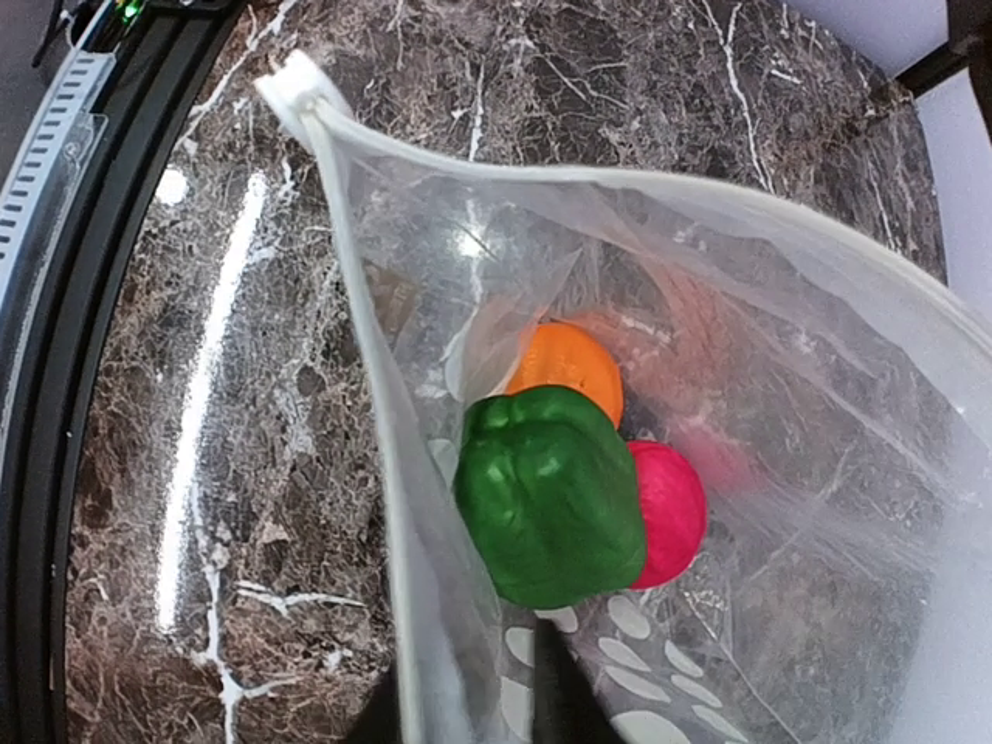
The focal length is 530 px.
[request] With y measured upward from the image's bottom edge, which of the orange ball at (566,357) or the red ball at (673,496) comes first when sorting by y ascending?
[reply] the red ball
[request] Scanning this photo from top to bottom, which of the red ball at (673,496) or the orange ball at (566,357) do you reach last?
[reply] the red ball
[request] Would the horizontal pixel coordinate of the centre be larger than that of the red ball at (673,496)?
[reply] no
